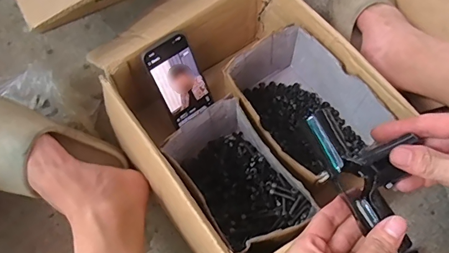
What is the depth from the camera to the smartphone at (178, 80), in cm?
57.3
